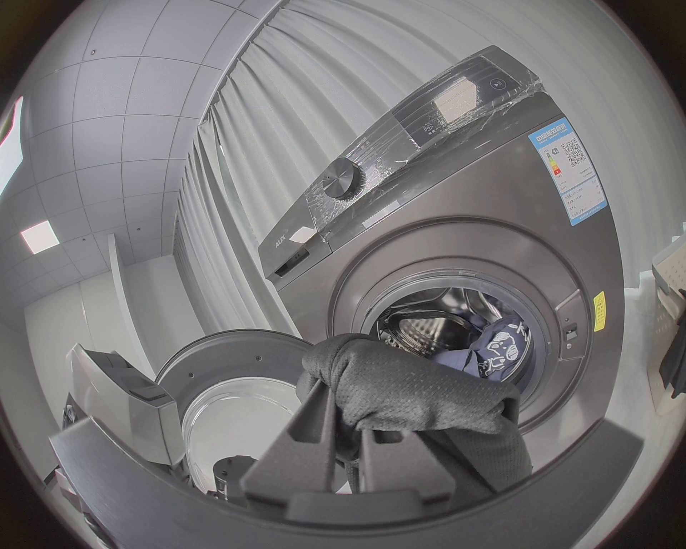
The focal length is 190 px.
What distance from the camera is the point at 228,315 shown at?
1.751 m

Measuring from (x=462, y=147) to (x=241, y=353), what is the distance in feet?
1.468

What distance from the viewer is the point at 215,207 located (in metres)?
1.339

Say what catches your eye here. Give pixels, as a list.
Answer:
- lit panel (39, 236)
- tiled ceiling (108, 86)

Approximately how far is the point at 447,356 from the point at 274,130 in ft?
4.777

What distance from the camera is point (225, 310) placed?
1.761m

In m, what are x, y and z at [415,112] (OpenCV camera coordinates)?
(0.089, -0.202, 0.178)

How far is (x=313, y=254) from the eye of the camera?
1.094 feet

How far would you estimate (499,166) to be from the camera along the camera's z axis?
0.150m

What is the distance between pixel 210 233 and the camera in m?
1.502

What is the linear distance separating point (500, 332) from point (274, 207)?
1275 mm

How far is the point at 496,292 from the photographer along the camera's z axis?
0.634 ft

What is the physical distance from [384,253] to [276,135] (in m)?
1.221

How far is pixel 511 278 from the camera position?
184 millimetres

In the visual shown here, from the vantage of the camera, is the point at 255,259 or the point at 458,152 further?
the point at 255,259

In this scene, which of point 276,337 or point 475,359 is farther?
point 475,359

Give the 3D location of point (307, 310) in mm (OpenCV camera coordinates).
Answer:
(-80, 82, 396)

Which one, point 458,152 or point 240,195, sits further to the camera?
point 240,195
